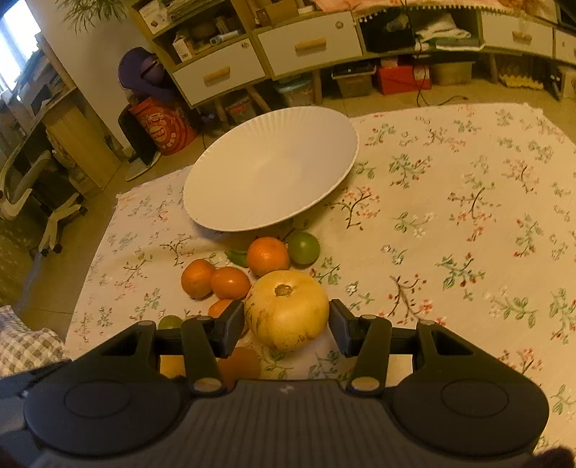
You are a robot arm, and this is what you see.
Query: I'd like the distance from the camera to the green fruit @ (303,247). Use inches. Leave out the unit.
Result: 8.8
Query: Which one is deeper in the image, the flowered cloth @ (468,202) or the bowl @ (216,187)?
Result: bowl
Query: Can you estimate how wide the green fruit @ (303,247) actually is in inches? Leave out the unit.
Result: 1.1
